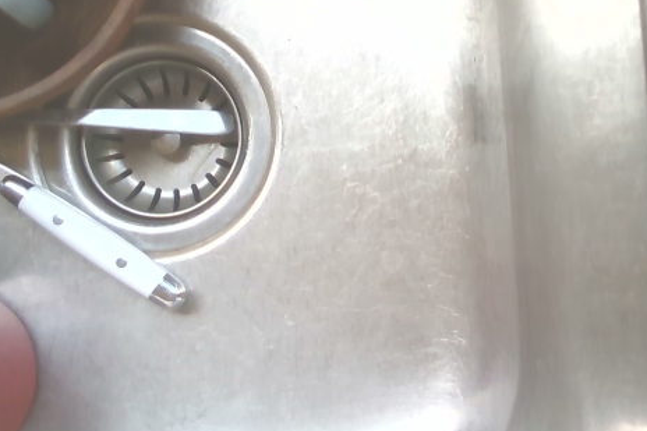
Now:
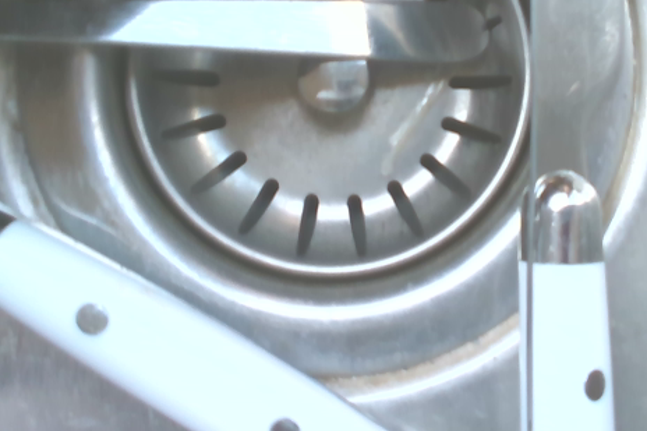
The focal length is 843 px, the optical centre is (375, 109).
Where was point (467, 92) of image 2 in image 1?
[225, 148]
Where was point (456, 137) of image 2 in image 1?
[219, 166]
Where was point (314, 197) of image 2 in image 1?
[159, 188]
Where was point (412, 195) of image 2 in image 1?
[199, 188]
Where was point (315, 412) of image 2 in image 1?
[134, 257]
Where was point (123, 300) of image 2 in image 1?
[70, 215]
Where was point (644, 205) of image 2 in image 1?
[269, 193]
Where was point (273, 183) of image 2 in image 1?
[143, 182]
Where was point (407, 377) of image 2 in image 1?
[175, 253]
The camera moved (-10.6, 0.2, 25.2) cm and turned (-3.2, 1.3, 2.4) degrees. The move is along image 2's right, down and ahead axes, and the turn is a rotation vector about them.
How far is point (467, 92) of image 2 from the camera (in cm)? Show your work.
Match in image 1: (225, 148)
Lens distortion: small
Without the rotation = (225, 148) rotated by (3.2, -1.3, -2.4) degrees = (206, 108)
Parallax in x = 206 - 467 = -261 px
Pixels from centre = 206 - 375 = -169 px
Depth = (focal length · move right - pixels from centre · move ahead) / parallax = (843 · (-10.6) - (-169) · 25.2) / (-261) = (-8935.8 - (-4258.8)) / (-261) = -4677 / (-261) = 17.9 cm
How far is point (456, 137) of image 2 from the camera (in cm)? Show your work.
Match in image 1: (219, 166)
Lens distortion: small
Without the rotation = (219, 166) rotated by (3.2, -1.3, -2.4) degrees = (201, 126)
Parallax in x = 201 - 456 = -255 px
Pixels from centre = 201 - 375 = -174 px
Depth = (focal length · move right - pixels from centre · move ahead) / parallax = (843 · (-10.6) - (-174) · 25.2) / (-255) = (-8935.8 - (-4384.8)) / (-255) = -4551 / (-255) = 17.8 cm
